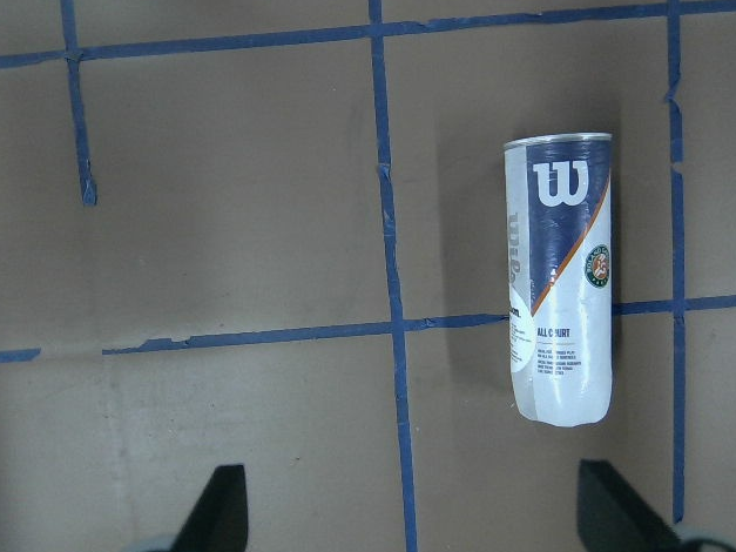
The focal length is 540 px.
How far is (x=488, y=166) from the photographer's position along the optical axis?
0.442 meters

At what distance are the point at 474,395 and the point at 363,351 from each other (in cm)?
10.3

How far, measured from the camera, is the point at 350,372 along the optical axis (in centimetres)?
46.1

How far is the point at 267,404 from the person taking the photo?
0.464 m

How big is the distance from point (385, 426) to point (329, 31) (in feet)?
1.078

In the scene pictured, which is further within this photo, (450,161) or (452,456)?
(452,456)

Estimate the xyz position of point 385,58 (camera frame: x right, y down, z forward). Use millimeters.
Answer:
(14, -173, 431)

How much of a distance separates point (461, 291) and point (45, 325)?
0.350 metres

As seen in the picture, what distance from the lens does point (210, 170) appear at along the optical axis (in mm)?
441

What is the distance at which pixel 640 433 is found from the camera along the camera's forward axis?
1.539ft

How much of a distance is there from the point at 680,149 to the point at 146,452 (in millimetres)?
515

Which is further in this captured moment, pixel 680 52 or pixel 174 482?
pixel 174 482

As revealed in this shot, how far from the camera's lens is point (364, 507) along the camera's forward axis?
1.561 ft

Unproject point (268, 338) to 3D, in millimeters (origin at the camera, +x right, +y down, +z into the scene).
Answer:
(-84, 53, 458)

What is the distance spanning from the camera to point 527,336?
0.400 meters

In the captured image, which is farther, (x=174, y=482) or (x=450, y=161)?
(x=174, y=482)

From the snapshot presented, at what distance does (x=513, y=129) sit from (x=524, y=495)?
31.3 cm

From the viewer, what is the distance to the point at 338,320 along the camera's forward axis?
17.95 inches

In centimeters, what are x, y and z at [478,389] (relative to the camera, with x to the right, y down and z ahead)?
(9.4, 9.7, 46.4)

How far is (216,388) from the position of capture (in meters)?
0.462

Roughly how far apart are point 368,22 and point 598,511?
15.56 inches
